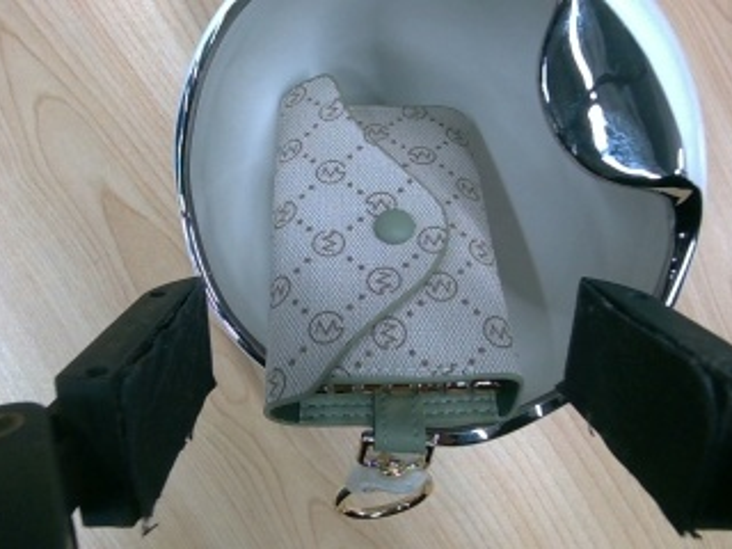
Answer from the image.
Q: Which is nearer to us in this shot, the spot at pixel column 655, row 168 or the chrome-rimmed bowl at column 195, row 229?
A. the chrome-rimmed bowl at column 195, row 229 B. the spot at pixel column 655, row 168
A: B. the spot at pixel column 655, row 168
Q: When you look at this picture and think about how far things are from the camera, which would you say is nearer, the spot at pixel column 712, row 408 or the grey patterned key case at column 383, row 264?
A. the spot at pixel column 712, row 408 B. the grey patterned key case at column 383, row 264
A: A. the spot at pixel column 712, row 408
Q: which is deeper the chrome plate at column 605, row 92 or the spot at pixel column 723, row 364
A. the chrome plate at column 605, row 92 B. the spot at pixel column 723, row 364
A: A. the chrome plate at column 605, row 92
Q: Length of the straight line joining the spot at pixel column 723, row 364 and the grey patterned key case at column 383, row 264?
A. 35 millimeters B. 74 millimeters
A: B. 74 millimeters
